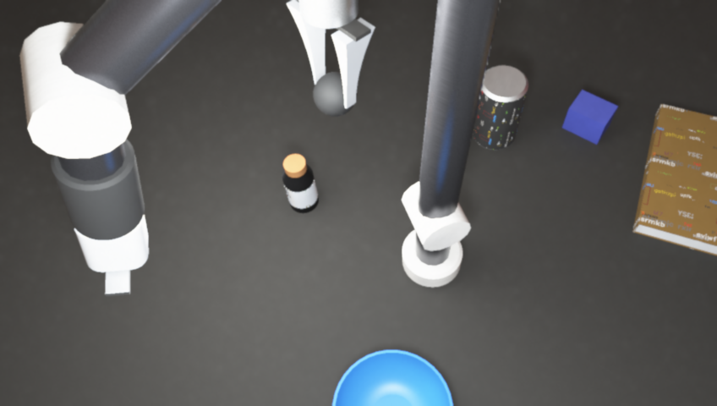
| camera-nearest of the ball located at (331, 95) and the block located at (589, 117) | The ball |
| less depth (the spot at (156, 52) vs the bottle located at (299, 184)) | The spot at (156, 52) |
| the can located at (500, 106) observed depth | 87.9 centimeters |
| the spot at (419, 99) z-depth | 103.0 centimeters |
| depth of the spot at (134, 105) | 106.0 centimeters |
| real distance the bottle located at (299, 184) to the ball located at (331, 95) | 14.3 centimeters |
